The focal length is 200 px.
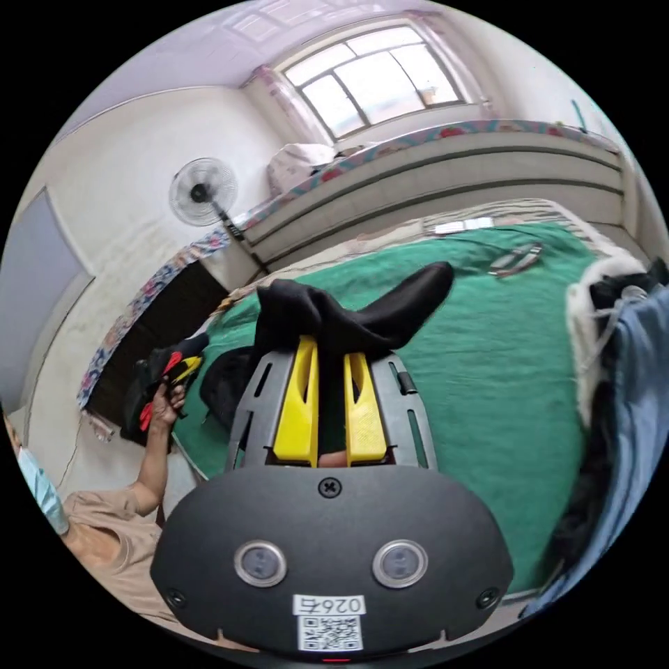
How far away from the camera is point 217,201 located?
0.965m

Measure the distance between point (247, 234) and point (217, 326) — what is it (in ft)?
3.370

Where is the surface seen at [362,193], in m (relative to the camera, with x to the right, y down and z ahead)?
(0.168, -0.965, 1.097)

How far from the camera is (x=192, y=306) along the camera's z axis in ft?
3.933

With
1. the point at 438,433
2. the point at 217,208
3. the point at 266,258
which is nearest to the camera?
the point at 438,433

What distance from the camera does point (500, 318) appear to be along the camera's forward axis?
0.882 ft

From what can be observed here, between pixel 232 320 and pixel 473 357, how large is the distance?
999mm

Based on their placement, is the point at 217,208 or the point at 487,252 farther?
the point at 217,208

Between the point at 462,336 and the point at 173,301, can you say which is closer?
the point at 462,336

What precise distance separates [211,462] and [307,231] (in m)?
1.572

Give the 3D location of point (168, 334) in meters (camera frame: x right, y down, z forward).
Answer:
(-1.150, -0.029, 1.055)

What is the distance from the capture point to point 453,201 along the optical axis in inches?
37.22

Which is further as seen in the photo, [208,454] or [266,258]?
[266,258]

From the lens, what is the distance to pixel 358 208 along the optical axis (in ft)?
3.912

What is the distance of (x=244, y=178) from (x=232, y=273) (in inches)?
52.99

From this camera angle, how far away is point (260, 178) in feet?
6.134

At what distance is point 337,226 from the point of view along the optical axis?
133.7 cm

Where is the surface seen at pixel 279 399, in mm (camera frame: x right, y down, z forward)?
(-23, 25, 75)

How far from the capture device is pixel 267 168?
192.2cm

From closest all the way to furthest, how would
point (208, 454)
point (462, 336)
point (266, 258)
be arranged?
point (462, 336)
point (208, 454)
point (266, 258)

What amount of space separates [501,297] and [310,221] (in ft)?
4.732

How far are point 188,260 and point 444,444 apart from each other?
170.3 cm

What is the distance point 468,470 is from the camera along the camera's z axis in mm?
176
